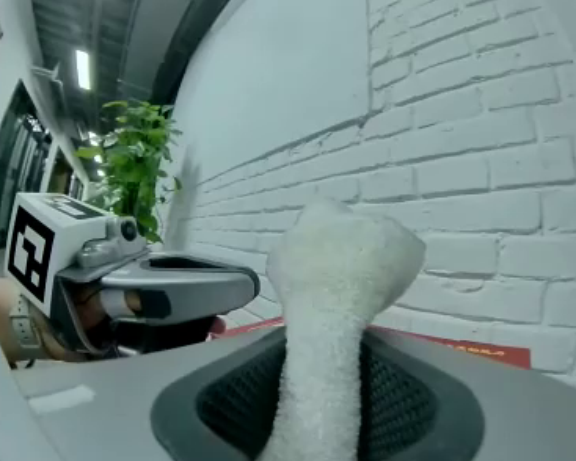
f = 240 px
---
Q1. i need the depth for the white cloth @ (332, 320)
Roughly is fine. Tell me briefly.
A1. 82 mm or so.

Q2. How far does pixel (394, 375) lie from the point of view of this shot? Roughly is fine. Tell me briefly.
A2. Estimated at 64 mm.

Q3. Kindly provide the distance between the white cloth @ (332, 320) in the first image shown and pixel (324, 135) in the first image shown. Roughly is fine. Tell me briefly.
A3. Just about 540 mm.

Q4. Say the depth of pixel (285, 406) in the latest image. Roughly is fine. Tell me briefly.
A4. It's 79 mm away.

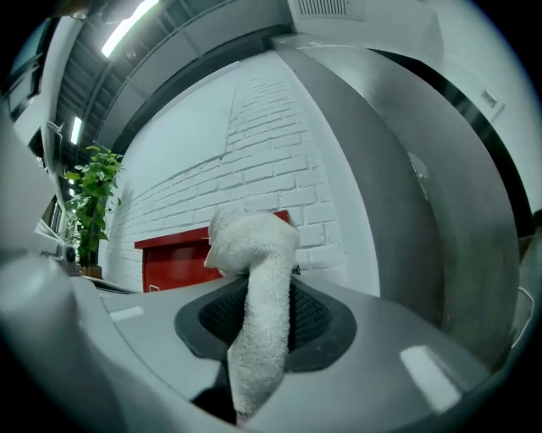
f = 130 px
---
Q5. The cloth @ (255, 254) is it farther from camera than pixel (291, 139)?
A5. no

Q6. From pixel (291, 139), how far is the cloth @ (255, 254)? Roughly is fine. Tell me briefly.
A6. 513 mm or so.

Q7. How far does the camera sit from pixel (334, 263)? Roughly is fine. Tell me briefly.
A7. Around 316 mm.

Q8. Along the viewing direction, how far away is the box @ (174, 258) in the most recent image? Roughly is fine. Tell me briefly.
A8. Estimated at 185 mm.

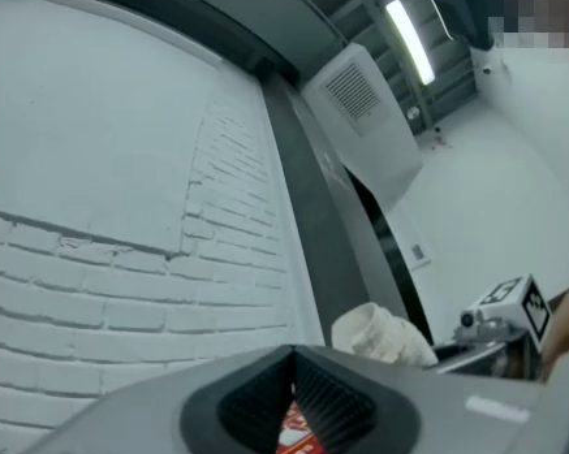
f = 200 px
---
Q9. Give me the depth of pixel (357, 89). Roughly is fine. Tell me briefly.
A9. It's roughly 1703 mm from the lens.

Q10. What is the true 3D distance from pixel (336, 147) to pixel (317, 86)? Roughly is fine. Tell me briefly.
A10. It's about 783 mm.

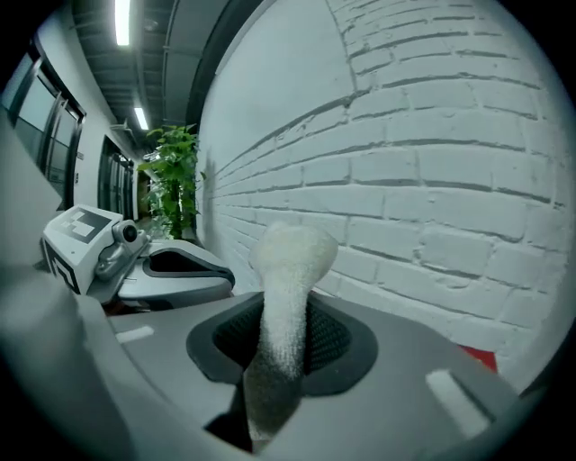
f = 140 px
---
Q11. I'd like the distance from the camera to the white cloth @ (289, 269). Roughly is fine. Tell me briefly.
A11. The camera is 92 mm from the white cloth @ (289, 269).

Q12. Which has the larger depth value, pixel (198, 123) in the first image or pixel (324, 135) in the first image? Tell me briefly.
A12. Pixel (198, 123) in the first image is more distant.

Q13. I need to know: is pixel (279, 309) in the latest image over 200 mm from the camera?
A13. no

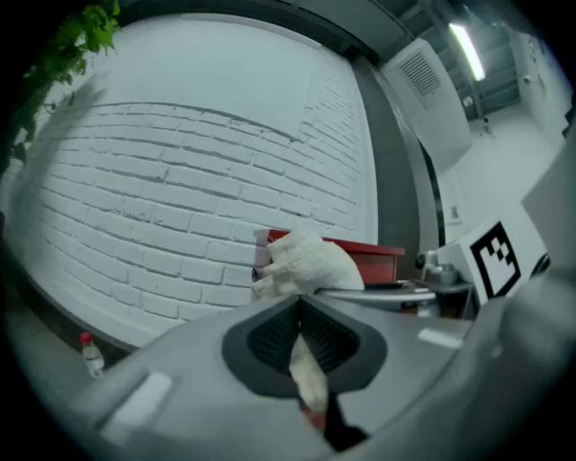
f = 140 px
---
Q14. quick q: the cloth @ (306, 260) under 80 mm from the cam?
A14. no

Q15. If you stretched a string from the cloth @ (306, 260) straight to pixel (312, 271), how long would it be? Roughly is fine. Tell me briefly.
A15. roughly 12 mm

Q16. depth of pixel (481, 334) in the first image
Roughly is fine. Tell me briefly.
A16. The depth is 256 mm.

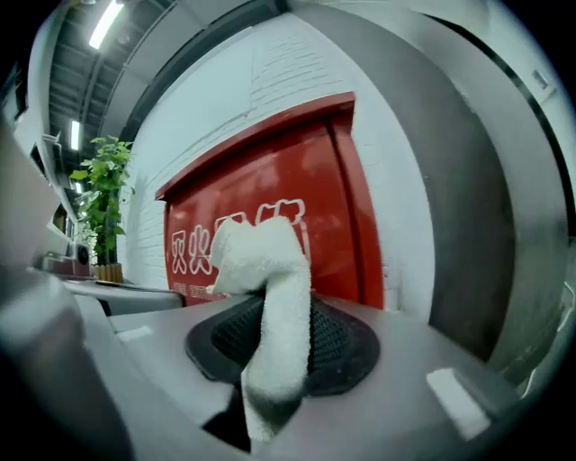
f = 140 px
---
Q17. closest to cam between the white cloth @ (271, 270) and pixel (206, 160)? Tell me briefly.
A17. The white cloth @ (271, 270) is in front.

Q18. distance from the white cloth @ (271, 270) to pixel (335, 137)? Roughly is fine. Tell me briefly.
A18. Somewhere around 134 mm.

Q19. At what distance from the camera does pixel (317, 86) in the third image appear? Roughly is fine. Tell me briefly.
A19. 1671 mm or so.

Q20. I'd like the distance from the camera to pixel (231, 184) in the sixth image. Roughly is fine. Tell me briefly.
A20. Roughly 155 mm from the viewpoint.

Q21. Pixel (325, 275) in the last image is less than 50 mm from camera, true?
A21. no

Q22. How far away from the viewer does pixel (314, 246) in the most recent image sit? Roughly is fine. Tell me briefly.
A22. Approximately 115 mm.

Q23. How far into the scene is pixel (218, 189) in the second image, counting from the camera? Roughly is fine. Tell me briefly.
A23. Estimated at 504 mm.

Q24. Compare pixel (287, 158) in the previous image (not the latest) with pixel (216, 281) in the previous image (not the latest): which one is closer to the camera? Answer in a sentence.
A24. It looks like pixel (216, 281) in the previous image (not the latest) is nearer.

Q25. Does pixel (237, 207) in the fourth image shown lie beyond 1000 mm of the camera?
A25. no

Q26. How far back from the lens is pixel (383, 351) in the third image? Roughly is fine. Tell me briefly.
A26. Looks like 119 mm.

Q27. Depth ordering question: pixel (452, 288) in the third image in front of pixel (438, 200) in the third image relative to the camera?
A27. yes

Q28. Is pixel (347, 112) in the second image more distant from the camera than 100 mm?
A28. yes

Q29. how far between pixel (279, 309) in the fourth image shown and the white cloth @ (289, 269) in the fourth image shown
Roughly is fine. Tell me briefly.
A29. roughly 27 mm

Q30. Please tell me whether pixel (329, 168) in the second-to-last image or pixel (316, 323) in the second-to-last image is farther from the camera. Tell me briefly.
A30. Pixel (329, 168) in the second-to-last image is the farther one.

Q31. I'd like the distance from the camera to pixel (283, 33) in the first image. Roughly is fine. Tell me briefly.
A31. Approximately 788 mm.

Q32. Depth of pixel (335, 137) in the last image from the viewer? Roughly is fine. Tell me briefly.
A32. Pixel (335, 137) in the last image sits about 117 mm away.

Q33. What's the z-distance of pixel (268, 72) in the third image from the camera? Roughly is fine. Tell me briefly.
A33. I'd estimate 1749 mm.

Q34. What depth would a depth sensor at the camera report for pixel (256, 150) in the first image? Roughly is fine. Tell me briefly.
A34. 807 mm or so.

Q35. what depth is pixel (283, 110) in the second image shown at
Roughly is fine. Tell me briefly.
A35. Maybe 536 mm.

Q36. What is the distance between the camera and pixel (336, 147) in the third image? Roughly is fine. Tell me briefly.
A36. Estimated at 2281 mm.

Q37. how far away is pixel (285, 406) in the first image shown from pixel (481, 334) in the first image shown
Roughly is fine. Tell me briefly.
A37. Straight line: 334 mm.

